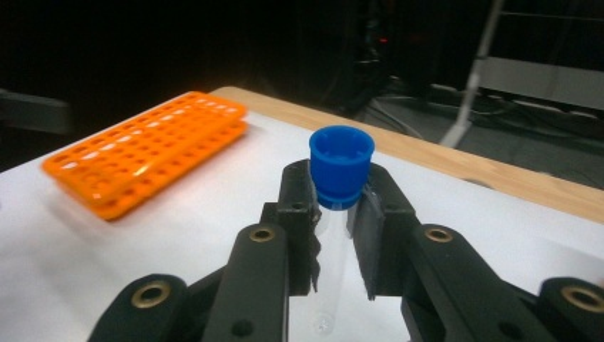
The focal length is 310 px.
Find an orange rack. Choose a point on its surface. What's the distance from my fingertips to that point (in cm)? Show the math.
Where the fingertips would meet: at (325, 188), depth ≈ 11.2 cm
Orange rack: at (116, 167), depth ≈ 35.4 cm
Ahead = object depth - fingertip depth = 35.4 - 11.2 = 24.2 cm
Right of the fingertips ≈ -22.2 cm
Down from the fingertips ≈ -1.0 cm
Straight-line distance = √(ahead² + right² + down²) = √(24.2² + (-22.2)² + (-1.0)²) = 32.9 cm
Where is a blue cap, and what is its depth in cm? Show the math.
Location: (342, 146)
Opposite edges: (341, 126), (341, 208)
Apparent span = 208 - 126 = 82 px
Real span ≈ 2.2 cm
Depth = focal length × real span / apparent span = 310 × 2.2 / 82 = 8.3 cm
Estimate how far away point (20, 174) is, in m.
0.43
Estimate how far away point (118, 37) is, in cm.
107.2
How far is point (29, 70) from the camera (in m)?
0.86
